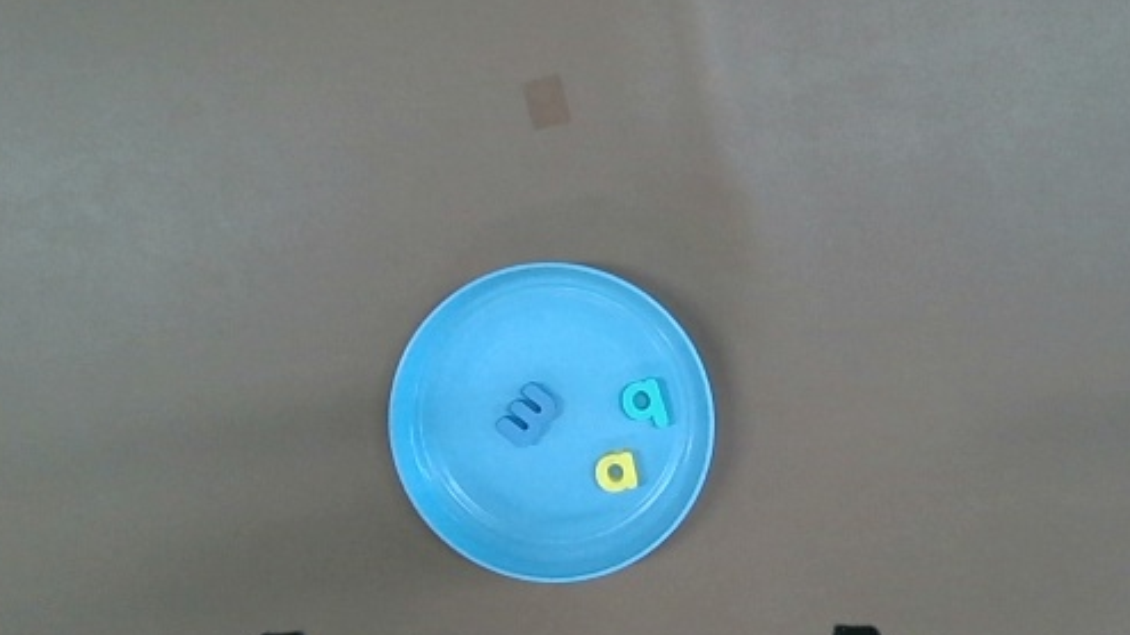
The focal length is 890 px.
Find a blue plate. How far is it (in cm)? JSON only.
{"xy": [549, 398], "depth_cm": 55.3}
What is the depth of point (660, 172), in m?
0.543
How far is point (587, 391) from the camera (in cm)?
55.4
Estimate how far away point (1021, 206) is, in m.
0.539
